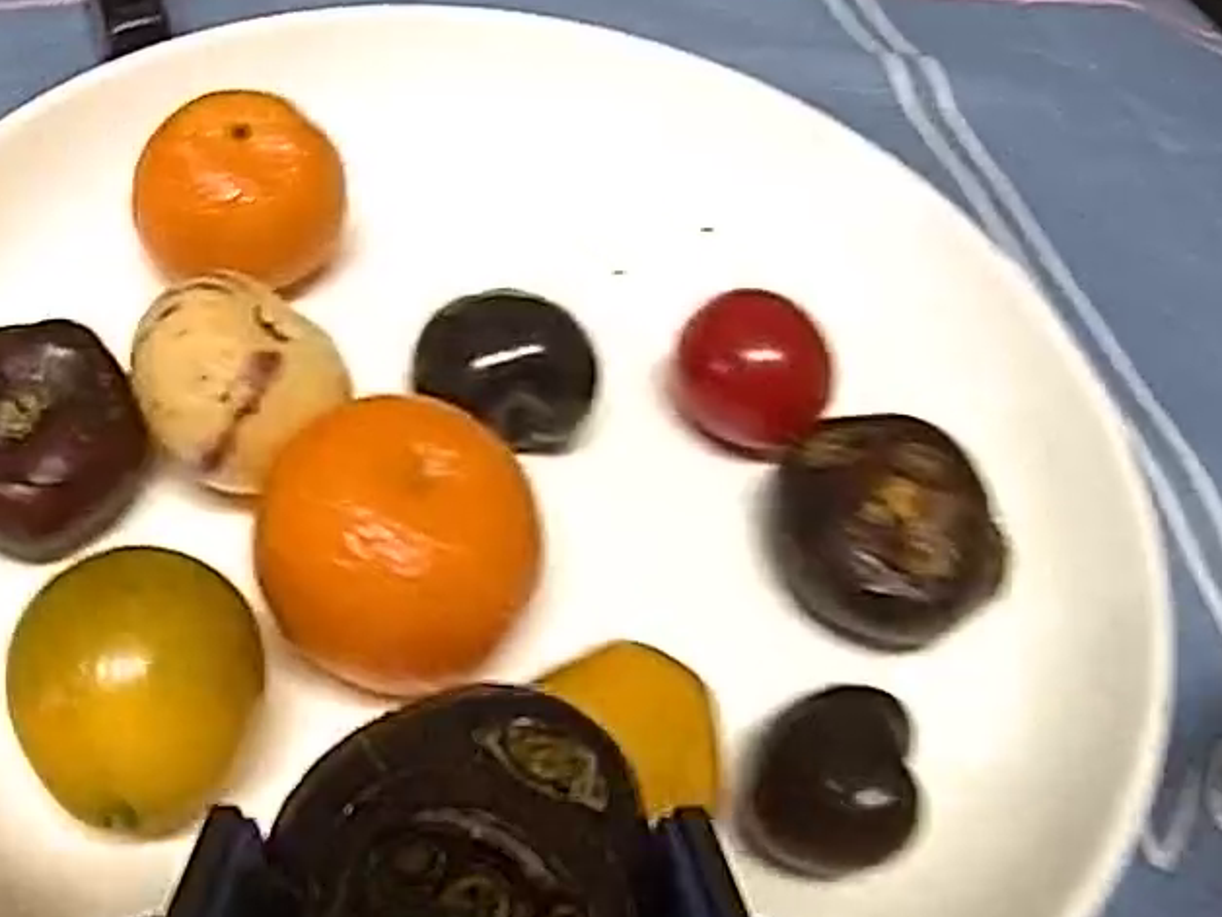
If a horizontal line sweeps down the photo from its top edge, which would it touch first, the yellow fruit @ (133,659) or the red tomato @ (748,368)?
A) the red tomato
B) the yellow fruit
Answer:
A
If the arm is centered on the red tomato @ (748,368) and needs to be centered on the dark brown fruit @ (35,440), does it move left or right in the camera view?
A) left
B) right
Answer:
A
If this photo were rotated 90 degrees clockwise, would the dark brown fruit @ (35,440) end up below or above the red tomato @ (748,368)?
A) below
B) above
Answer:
B
